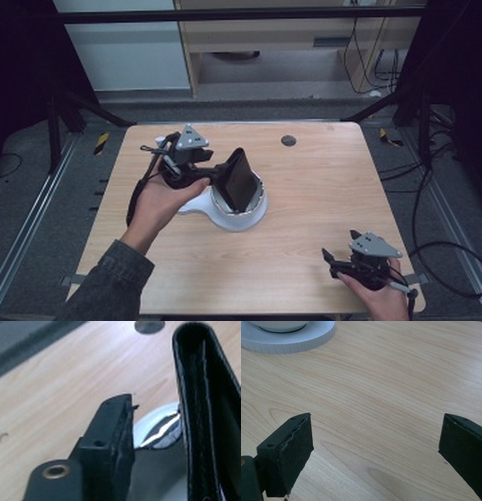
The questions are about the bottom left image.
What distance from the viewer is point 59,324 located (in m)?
1.45

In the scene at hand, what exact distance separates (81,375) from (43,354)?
0.270ft

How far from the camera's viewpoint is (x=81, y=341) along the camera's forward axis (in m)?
0.49

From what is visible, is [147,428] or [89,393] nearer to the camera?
[147,428]

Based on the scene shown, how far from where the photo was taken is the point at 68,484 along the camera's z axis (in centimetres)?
6.7

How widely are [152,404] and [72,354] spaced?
159 millimetres

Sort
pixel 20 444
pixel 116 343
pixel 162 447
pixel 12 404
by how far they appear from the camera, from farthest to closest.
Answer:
pixel 116 343
pixel 12 404
pixel 20 444
pixel 162 447

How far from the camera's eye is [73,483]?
0.07m

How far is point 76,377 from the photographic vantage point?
1.481 ft

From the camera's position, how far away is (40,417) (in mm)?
424

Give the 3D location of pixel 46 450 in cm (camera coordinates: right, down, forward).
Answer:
(-8.8, 4.7, 39.3)

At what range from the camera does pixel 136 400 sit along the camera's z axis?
408 mm

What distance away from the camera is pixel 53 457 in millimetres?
386

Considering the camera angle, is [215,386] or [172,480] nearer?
[215,386]

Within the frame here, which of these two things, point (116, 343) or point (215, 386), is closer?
point (215, 386)

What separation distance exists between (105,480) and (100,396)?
34.9 cm

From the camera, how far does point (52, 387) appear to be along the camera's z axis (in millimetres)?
450

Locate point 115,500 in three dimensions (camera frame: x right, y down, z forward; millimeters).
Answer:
(-1, 23, 80)

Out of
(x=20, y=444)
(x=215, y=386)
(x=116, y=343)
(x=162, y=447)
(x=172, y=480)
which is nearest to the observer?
(x=215, y=386)

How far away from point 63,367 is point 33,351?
3.184ft

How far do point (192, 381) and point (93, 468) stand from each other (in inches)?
3.23

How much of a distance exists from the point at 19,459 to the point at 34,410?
0.232 ft

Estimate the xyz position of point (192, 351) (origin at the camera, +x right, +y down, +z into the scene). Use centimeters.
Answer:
(3.4, -2.8, 14.1)
